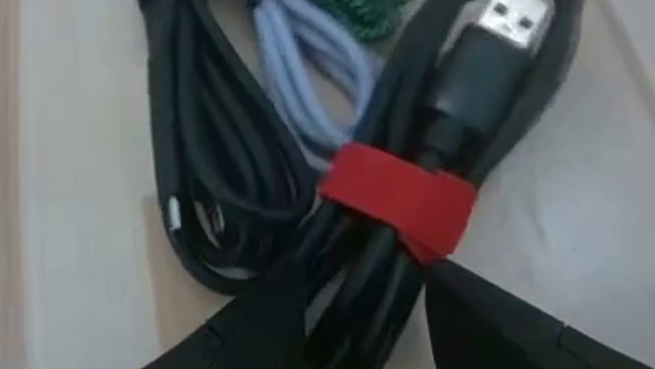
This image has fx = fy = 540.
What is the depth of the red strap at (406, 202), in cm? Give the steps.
Actual size ~ 2.9 cm
Endpoints: (331, 165), (462, 230)
Apparent size = sqrt((462 - 331)**2 + (230 - 165)**2) = 146 px
Depth = focal length * actual size / apparent size = 540 * 2.9 / 146 = 10.7 cm
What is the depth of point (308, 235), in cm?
11.1
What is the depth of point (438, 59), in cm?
11.6
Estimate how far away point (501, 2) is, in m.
0.114
